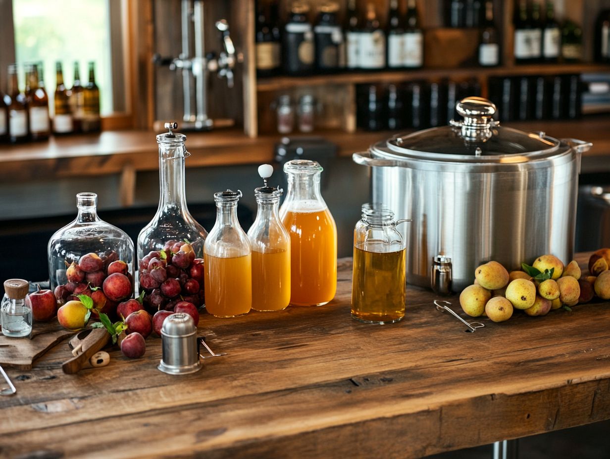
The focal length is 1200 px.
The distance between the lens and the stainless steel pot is 7.7 ft.
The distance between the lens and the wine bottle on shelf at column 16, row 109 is 13.5 ft.
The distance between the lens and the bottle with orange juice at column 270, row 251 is 7.4 ft.
